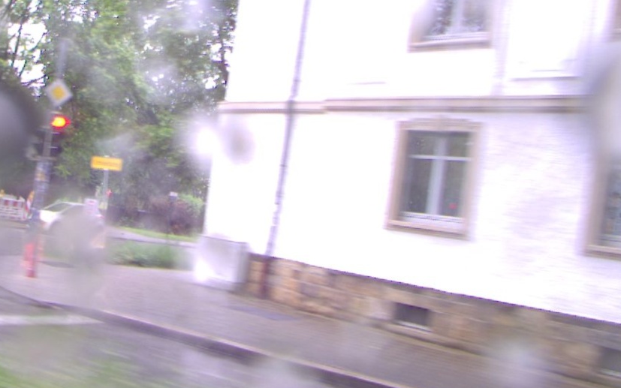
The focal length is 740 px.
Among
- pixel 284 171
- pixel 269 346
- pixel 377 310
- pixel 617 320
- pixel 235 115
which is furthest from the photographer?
pixel 235 115

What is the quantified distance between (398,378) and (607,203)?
442cm

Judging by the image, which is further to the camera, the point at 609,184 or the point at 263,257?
the point at 263,257

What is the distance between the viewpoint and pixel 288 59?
15.4 metres

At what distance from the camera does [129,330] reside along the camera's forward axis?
33.3 ft

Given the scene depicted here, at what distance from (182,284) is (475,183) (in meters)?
6.37

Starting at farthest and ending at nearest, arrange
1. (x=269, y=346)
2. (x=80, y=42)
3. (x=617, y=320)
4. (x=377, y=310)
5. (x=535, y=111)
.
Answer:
(x=80, y=42), (x=377, y=310), (x=535, y=111), (x=617, y=320), (x=269, y=346)

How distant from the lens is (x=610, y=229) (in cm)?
1176

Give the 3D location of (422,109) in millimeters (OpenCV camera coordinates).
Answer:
(1795, -1355, 13170)

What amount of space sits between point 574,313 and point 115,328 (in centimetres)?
651

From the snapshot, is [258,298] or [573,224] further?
[258,298]

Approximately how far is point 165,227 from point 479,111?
44.9m

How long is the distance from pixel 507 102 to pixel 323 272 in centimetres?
420

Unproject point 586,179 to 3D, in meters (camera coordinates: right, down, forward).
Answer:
(3.81, -0.19, 11.64)

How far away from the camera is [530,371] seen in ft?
37.5

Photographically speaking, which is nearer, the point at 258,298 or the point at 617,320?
the point at 617,320

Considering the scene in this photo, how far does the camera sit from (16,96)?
33.2 meters

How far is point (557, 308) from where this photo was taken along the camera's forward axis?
11645mm

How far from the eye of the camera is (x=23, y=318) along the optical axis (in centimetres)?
915

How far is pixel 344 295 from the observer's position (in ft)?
44.4

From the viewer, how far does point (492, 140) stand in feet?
40.8

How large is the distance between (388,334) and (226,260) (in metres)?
3.92

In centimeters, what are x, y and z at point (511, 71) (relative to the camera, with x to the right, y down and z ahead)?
(302, -182, 1244)
